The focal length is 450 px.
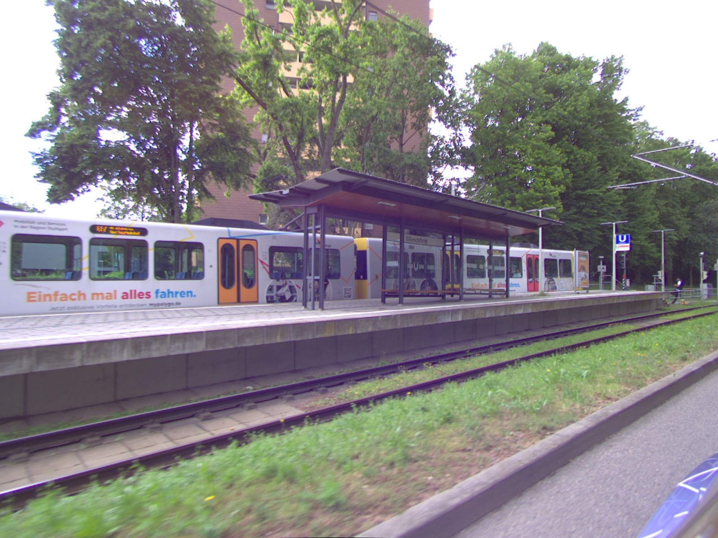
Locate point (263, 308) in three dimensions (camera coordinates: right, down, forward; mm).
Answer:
(-2715, 1081, 12520)

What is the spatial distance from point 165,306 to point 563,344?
11.6 m

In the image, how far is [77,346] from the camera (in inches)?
237

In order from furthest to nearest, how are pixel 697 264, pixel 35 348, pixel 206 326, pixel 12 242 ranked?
1. pixel 697 264
2. pixel 12 242
3. pixel 206 326
4. pixel 35 348

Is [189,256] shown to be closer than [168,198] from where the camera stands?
Yes

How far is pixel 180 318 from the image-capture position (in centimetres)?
941

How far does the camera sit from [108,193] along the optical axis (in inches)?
681

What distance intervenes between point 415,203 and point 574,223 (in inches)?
1150

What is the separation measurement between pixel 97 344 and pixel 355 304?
8947 millimetres

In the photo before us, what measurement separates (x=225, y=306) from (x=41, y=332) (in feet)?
20.2

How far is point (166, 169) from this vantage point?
19.1 meters

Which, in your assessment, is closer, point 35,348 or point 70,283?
point 35,348

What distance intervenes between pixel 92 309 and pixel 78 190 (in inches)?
486

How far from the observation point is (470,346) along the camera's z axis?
12.9 meters

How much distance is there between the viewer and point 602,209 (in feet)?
125

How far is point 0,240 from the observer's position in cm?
1027

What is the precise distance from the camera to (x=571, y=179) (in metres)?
36.5

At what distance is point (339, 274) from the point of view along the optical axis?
1748 cm

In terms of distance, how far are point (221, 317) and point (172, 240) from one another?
454cm

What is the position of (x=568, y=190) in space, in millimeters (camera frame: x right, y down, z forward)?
(17426, -6332, 38041)

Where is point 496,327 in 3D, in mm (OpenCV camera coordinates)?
(4637, 1913, 15320)

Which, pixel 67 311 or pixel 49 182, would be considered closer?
pixel 67 311

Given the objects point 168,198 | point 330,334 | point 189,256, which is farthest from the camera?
point 168,198
